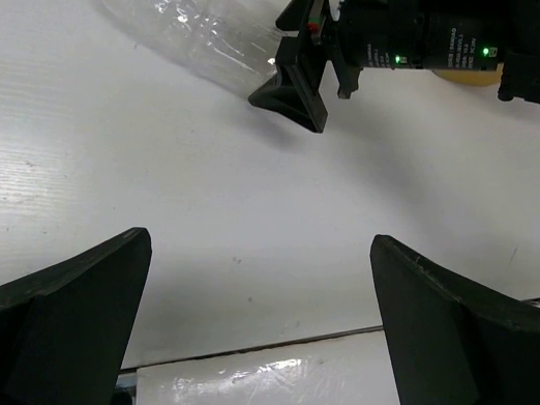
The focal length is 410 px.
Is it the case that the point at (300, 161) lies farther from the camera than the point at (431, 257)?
no
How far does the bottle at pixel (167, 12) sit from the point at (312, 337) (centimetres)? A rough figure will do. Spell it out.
thirty-five centimetres
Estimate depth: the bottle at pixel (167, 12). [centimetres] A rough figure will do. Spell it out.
thirty-six centimetres
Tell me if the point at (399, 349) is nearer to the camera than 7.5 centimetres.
no
